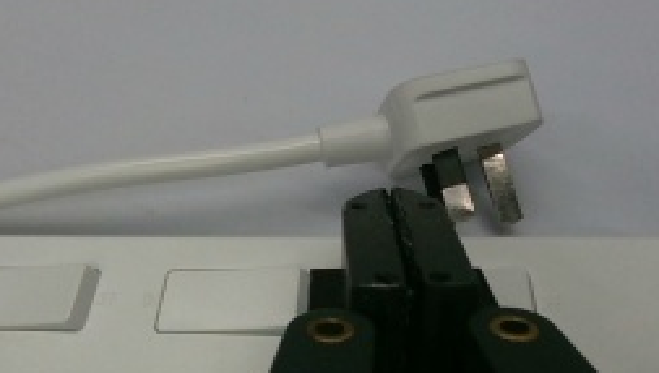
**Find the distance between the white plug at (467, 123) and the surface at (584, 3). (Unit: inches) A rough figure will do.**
4 in

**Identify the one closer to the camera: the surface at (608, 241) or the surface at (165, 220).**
The surface at (608, 241)

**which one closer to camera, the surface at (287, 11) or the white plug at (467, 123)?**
The white plug at (467, 123)

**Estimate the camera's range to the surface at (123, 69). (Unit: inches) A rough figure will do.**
8 in

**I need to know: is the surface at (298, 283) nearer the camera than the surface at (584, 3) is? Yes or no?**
Yes

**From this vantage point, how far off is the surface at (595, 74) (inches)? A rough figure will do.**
7 in

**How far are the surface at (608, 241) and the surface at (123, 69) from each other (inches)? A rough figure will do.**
6 in

